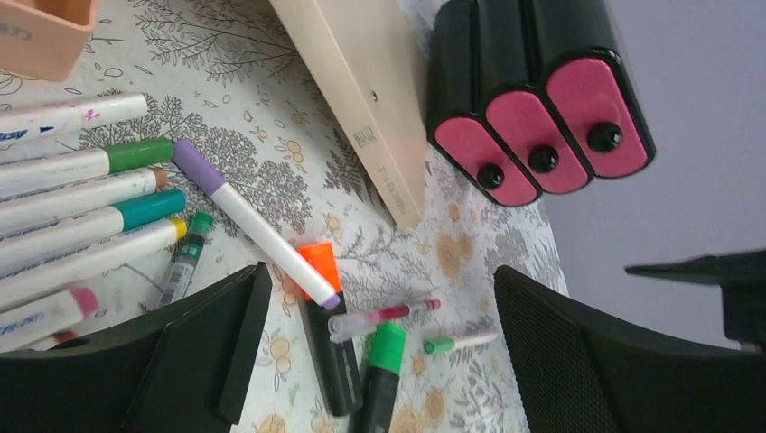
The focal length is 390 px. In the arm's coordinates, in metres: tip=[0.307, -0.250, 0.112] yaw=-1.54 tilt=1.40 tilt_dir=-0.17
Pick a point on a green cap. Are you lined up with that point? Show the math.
Green cap: at (387, 354)
Where the gripper would land if it went straight down: (239, 306)
Error right in the picture ≈ 0.105 m
Error up in the picture ≈ -0.017 m
Picture right, in the arm's axes = (cos(yaw), sin(yaw)) = (cos(-1.54), sin(-1.54)) = (0.031, -1.000)
Picture up, in the arm's axes = (-sin(yaw), cos(yaw)) = (1.000, 0.031)
Move = error right · picture right + error up · picture up = 0.105 · (0.031, -1.000) + (-0.017) · (1.000, 0.031) = (-0.014, -0.106) m
New position = tip + move = (0.307, -0.250) + (-0.014, -0.106) = (0.293, -0.356) m
Length of the move = √((-0.014)² + (-0.106)²) = 0.107 m
Lined up (within 0.02 m)? 0.107 ≥ 0.02, so no
